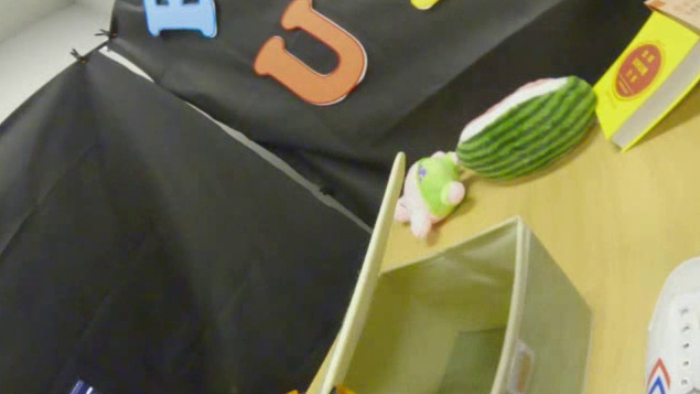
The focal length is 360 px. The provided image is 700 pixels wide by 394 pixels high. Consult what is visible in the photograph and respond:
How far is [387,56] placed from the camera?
30.40 inches

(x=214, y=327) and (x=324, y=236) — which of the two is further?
(x=324, y=236)

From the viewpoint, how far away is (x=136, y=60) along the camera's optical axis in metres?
1.000

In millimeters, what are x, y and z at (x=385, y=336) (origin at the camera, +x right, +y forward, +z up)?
(42, 368, -175)

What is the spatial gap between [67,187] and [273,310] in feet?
2.693

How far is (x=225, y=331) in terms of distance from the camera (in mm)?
998

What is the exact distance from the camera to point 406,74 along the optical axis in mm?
788

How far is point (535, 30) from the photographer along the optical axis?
0.585 metres

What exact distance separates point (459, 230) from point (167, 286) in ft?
2.794

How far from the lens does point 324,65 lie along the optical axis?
2.767 ft

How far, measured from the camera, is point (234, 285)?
3.400 ft

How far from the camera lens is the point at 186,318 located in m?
0.958

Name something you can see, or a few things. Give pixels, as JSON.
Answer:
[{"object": "tabletop", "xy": [635, 209]}, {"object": "storage box", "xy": [536, 330]}]

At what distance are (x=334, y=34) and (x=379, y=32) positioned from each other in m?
0.111

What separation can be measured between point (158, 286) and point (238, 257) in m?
0.278

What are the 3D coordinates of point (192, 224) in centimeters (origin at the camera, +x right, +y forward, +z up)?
(-48.2, 101.5, -8.7)

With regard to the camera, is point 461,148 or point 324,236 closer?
point 461,148
